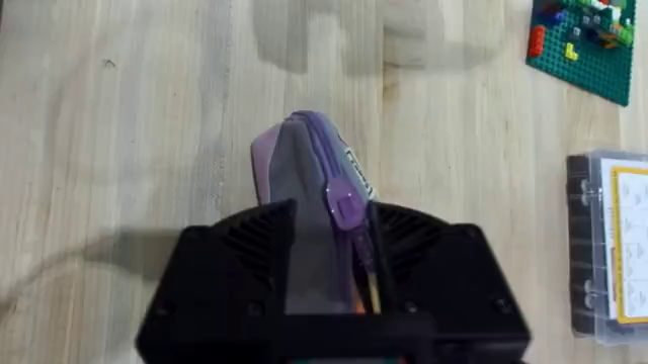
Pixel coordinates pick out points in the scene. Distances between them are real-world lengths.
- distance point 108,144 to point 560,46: 464 mm
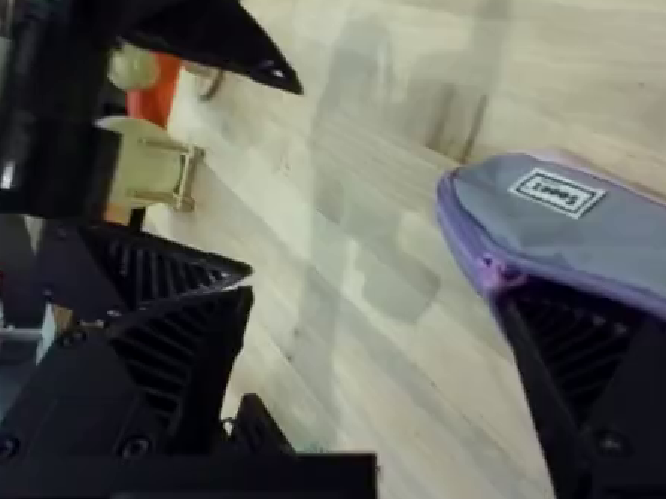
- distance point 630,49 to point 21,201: 311 mm
